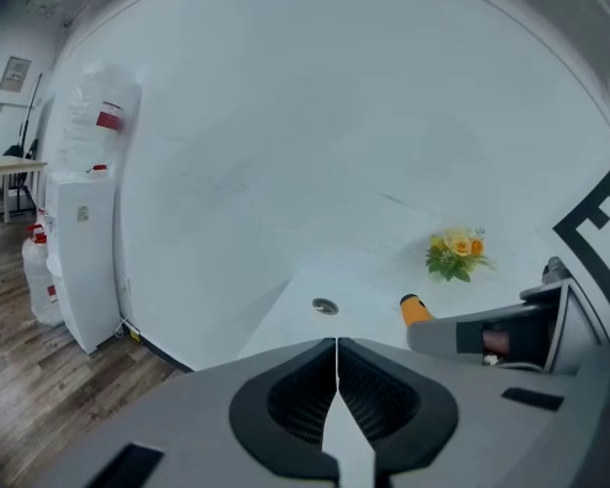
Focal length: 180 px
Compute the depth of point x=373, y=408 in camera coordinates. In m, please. Depth: 0.067 meters.
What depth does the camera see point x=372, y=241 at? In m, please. Point x=372, y=241 sits about 0.487 meters away.
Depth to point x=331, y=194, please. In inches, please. 19.2 inches.
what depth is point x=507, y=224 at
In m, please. Somewhere near 0.374 meters.
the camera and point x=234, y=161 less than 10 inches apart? No.
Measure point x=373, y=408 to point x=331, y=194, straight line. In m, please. It comes to 0.474 meters.
